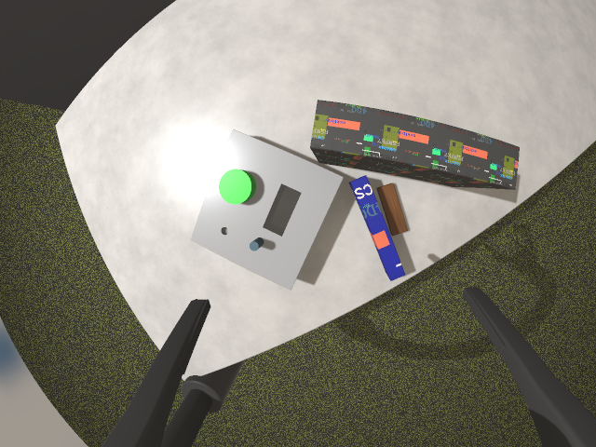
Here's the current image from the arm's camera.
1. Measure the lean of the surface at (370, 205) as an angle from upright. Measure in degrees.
90
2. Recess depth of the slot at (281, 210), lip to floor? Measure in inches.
1.7
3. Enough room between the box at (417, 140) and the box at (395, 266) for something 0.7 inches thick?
No.
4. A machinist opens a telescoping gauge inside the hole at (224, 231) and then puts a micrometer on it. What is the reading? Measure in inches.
0.4
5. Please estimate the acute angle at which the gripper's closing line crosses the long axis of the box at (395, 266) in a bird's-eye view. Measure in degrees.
68
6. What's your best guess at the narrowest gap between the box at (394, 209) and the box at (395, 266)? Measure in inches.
0.2
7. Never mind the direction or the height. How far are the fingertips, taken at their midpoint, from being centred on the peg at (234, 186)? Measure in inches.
5.1
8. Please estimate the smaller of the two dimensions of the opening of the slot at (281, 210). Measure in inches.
1.1
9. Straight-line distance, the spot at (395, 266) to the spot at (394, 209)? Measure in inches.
3.1
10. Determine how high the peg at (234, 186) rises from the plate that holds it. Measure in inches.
0.8
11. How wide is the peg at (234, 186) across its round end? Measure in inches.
1.7
